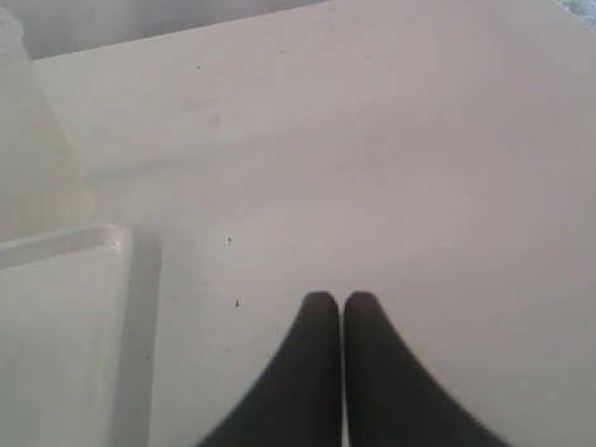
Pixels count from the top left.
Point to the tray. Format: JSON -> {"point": [21, 294]}
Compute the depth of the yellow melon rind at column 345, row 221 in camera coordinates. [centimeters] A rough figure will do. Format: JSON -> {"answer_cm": null}
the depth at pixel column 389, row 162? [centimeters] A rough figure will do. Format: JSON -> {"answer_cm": 47}
